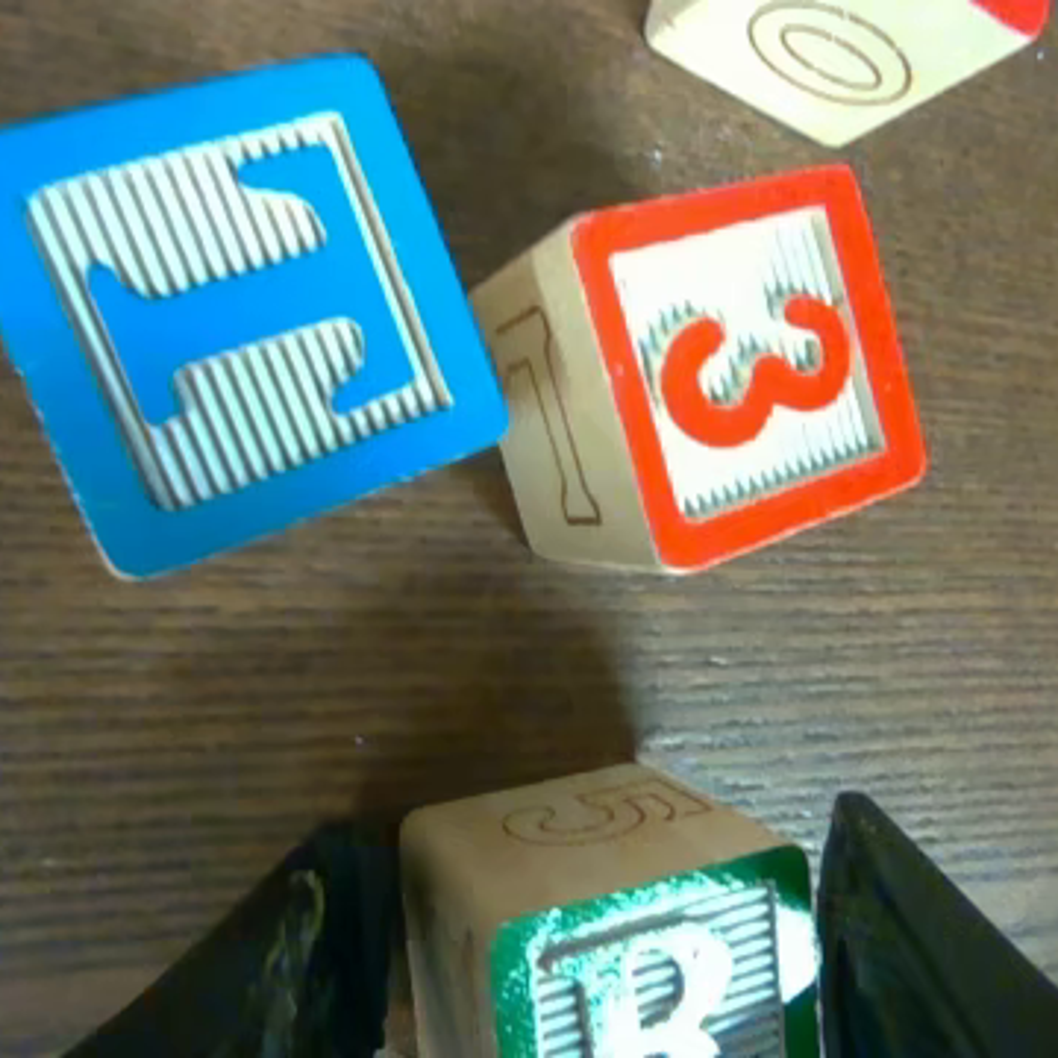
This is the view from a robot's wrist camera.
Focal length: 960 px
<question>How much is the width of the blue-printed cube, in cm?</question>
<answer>3.0 cm</answer>
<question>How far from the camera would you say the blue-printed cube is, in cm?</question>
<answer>6.6 cm</answer>
